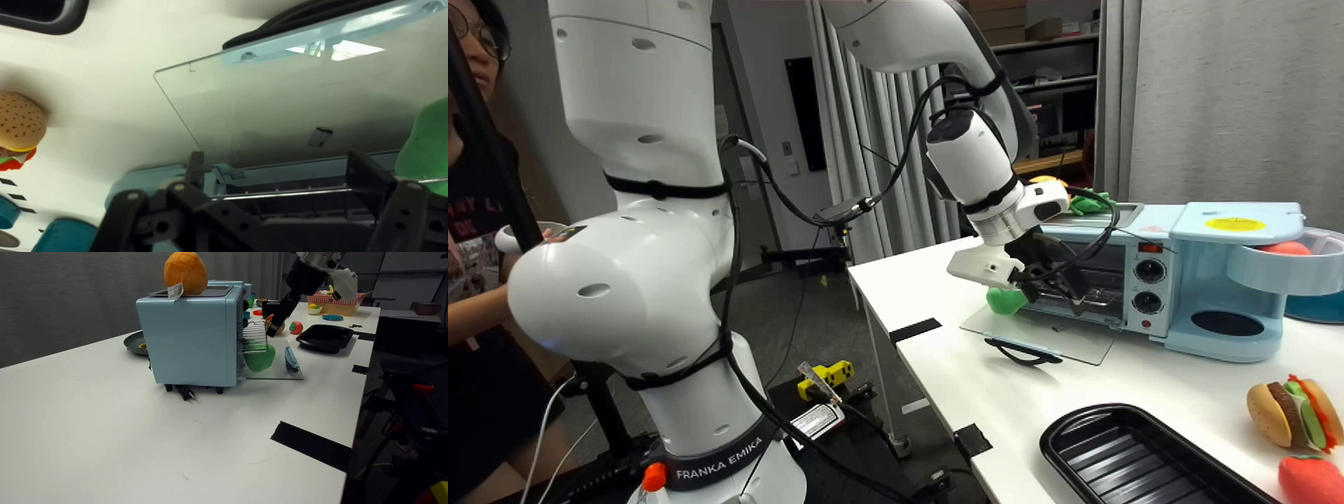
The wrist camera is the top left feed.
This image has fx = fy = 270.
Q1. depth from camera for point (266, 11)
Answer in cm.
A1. 19.6 cm or so.

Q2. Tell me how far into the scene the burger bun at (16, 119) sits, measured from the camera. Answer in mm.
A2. Maybe 269 mm.

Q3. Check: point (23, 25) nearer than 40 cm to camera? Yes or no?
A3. Yes.

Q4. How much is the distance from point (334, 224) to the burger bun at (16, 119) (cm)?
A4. About 30.7 cm, straight-line.

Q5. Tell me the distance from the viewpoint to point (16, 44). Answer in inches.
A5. I'd say 9.6 in.

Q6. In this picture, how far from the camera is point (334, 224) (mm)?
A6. It's 95 mm away.

